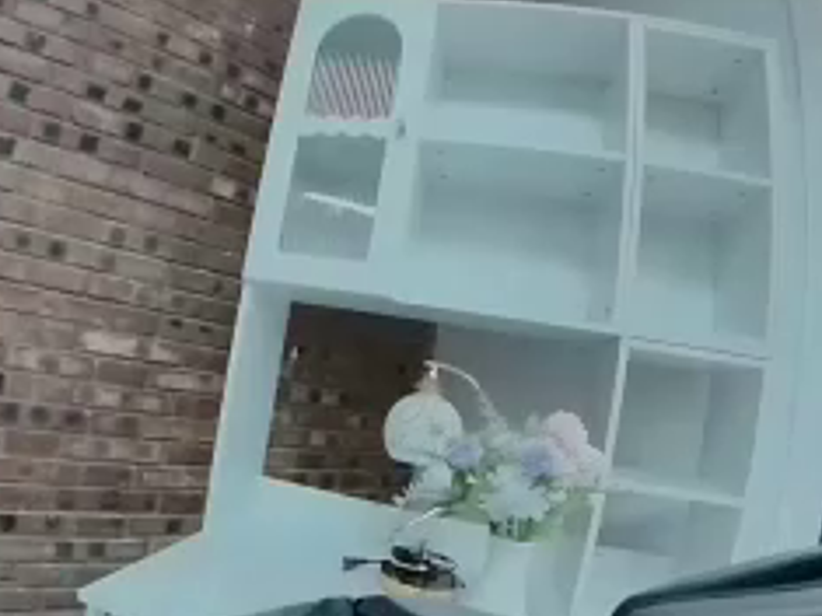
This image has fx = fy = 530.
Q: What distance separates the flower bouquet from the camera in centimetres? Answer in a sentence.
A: It's 56.9cm away.
